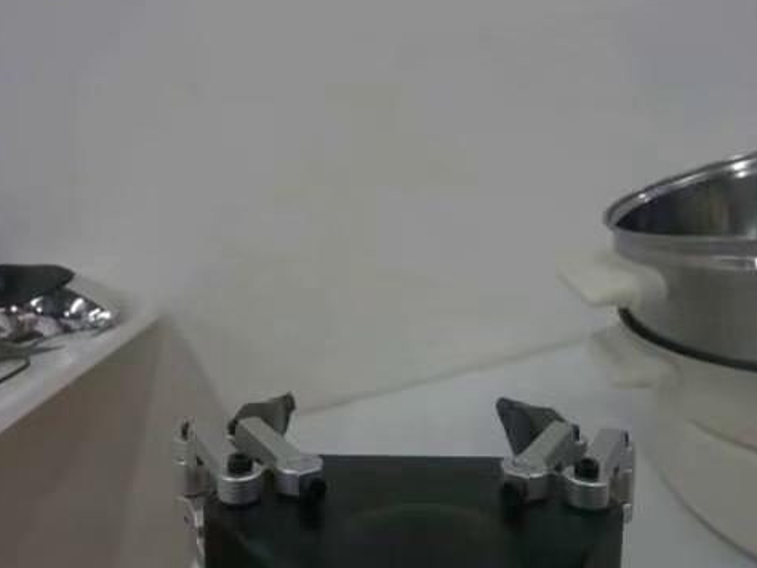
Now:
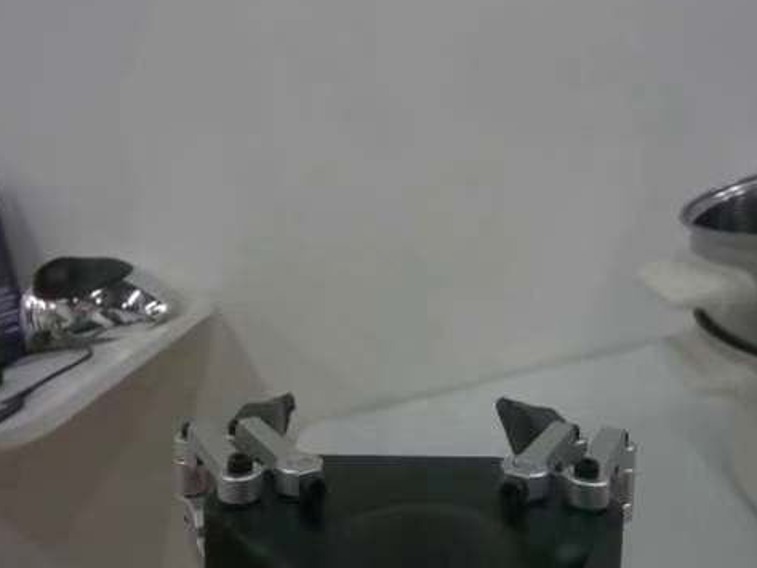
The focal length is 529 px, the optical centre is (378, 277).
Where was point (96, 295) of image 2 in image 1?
[36, 303]
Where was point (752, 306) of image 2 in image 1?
[662, 303]
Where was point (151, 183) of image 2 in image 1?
[92, 187]
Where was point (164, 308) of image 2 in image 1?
[108, 314]
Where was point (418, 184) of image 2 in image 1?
[364, 187]
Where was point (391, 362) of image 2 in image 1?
[341, 363]
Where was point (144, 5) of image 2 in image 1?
[80, 5]
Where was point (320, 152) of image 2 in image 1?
[266, 155]
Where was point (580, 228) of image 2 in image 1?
[522, 227]
